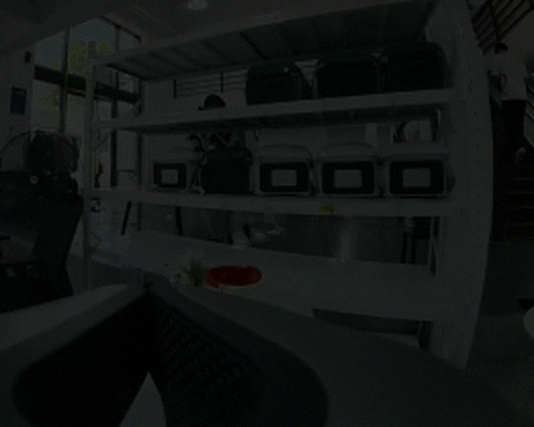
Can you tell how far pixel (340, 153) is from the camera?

1.44 m

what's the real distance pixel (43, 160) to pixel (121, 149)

1.45 m

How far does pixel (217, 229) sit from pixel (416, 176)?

2.17 m

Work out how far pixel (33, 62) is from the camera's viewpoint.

3.57 m

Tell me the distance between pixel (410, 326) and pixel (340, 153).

1.19 m

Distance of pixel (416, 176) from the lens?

1.38 m

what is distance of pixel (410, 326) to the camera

1.94 m

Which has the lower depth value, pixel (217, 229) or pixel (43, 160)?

Pixel (217, 229)

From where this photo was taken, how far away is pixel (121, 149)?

4.96 m

